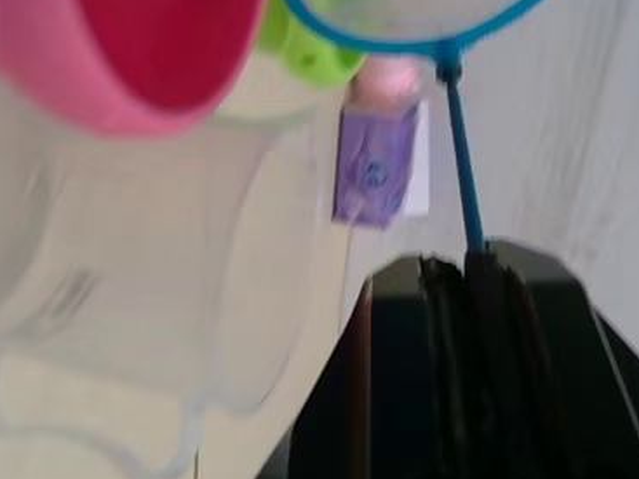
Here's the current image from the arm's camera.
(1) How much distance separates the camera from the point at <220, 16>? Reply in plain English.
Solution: The camera is 16.8 centimeters from the point at <220, 16>.
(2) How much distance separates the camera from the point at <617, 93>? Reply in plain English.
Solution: The camera is 63.6 centimeters from the point at <617, 93>.
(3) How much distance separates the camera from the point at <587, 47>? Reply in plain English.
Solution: The camera is 63.5 centimeters from the point at <587, 47>.
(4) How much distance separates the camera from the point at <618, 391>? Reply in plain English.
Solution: The camera is 6.1 centimeters from the point at <618, 391>.
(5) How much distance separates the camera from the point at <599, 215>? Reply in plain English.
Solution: The camera is 66.6 centimeters from the point at <599, 215>.
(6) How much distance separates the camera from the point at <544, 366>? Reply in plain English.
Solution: The camera is 6.3 centimeters from the point at <544, 366>.
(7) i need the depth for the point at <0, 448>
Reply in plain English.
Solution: Its depth is about 23.5 centimeters.
